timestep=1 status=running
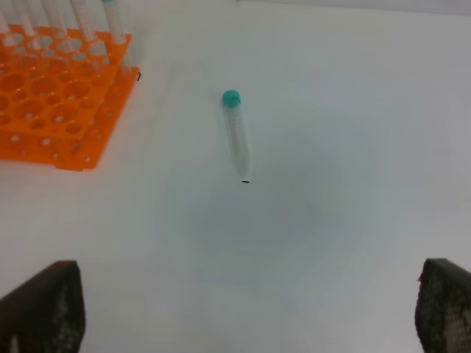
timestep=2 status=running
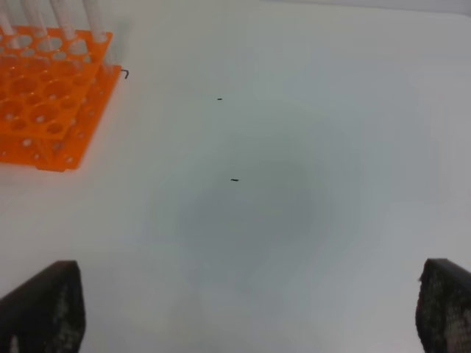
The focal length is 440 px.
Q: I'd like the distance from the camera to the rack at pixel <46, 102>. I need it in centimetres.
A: Somewhere near 45.7cm.
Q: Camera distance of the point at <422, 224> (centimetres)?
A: The point at <422, 224> sits about 42.8cm away.
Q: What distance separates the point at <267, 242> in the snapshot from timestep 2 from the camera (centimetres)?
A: That's 41.8cm.
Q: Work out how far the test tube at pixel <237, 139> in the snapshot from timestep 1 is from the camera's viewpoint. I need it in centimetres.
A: Close to 50.8cm.
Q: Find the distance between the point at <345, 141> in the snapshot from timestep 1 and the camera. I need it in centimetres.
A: 50.0cm or so.
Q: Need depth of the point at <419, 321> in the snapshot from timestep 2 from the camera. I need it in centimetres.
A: 12.1cm.
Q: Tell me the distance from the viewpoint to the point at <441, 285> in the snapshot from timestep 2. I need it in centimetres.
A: Approximately 10.9cm.
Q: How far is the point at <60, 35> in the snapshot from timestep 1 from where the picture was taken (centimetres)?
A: Close to 48.4cm.
